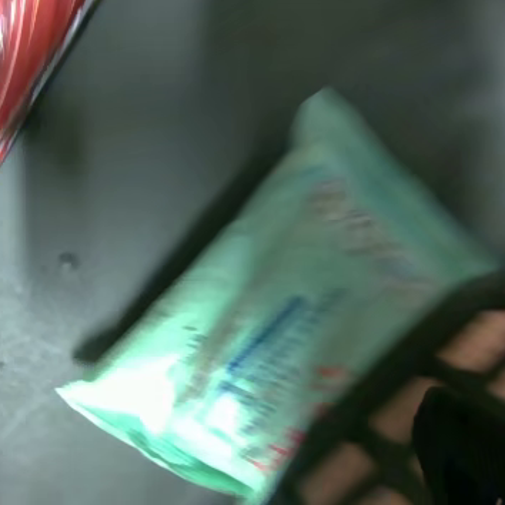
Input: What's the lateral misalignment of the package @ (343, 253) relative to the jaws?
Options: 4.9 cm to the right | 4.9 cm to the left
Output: 4.9 cm to the right
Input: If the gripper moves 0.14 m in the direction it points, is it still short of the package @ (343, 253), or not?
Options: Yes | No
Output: No
